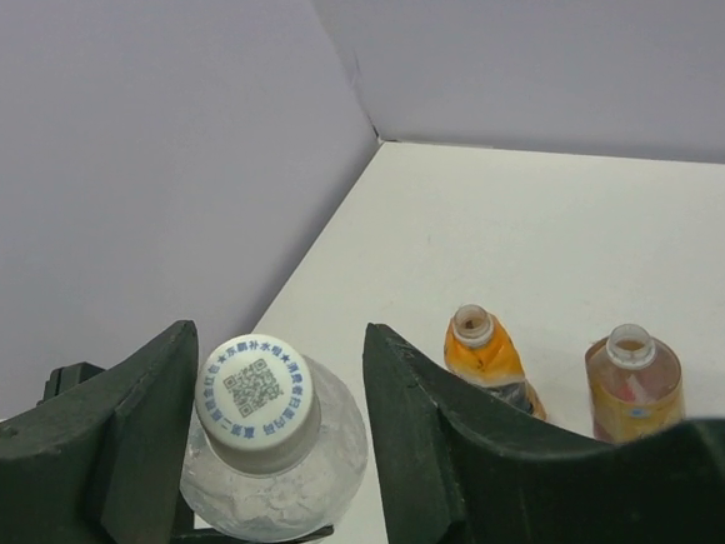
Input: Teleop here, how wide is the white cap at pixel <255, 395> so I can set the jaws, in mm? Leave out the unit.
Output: 27
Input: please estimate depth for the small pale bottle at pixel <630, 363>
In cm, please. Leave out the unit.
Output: 39.4
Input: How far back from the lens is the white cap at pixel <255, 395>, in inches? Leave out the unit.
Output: 4.9
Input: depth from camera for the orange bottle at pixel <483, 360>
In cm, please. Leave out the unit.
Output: 43.4
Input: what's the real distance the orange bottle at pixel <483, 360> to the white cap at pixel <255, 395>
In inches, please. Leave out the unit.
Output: 13.9
